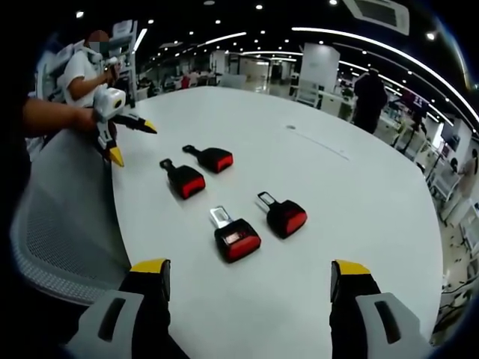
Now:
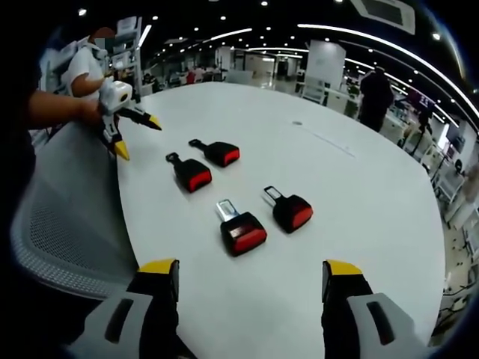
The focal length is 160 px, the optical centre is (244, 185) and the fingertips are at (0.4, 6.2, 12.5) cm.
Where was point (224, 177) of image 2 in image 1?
[217, 183]
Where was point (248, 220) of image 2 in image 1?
[242, 226]
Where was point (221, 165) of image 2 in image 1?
[215, 171]
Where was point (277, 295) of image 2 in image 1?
[273, 300]
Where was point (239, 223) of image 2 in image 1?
[233, 229]
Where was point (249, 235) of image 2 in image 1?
[243, 241]
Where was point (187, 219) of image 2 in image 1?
[181, 226]
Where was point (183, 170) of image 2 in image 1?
[177, 177]
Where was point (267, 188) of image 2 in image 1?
[261, 193]
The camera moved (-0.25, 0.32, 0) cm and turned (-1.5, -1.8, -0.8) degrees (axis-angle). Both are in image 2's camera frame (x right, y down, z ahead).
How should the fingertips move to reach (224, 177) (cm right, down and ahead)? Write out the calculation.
Same point in image 1: (217, 183)
Lens distortion: small
With the camera's turn undone = (217, 183) rotated by (1.5, 1.8, 0.8) degrees = (222, 178)
Disparity in x = 222 - 224 = -2 px, too small to triangulate
Depth by eye ≈ 31.6 cm
Right of the camera = (x - centre x) * depth / focal length = (224 - 244) * 31.6 / 160 = -4.0 cm
Down from the camera = (y - centre y) * depth / focal length = (177 - 185) * 31.6 / 160 = -1.6 cm
From the fingertips = (right, down, depth) - fingertips = (-4.0, -1.6, 31.6) - (0.4, 6.2, 12.5) = (-4.4, -7.8, 19.1) cm
Is that point where the fingertips would close? no
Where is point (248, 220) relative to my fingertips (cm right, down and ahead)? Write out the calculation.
Same point in image 1: (242, 226)
Lens distortion: small
With the camera's turn undone = (242, 226) rotated by (1.5, 1.8, 0.8) degrees = (246, 222)
Disparity in x = 246 - 248 = -2 px, too small to triangulate
Depth by eye ≈ 20.9 cm
Right of the camera = (x - centre x) * depth / focal length = (248 - 244) * 20.9 / 160 = 0.5 cm
Down from the camera = (y - centre y) * depth / focal length = (220 - 185) * 20.9 / 160 = 4.6 cm
From the fingertips = (right, down, depth) - fingertips = (0.5, 4.6, 20.9) - (0.4, 6.2, 12.5) = (0.1, -1.6, 8.4) cm
Is that point where the fingertips would close? no
